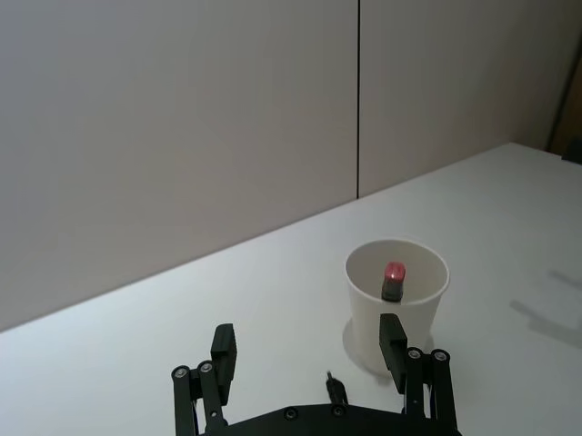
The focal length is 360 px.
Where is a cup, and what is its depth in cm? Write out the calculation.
Pixel: (427, 270)
Edges: (352, 311), (438, 301)
Span in the image = √((438 − 352)² + (311 − 301)²) = 87 px
Physical span ≈ 7.1 cm
Distance from the camera = focal length × physical span ÷ span in the image = 360 × 7.1 ÷ 87 = 29.4 cm
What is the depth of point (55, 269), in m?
0.429
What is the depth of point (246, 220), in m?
0.539
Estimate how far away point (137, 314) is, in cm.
43.3
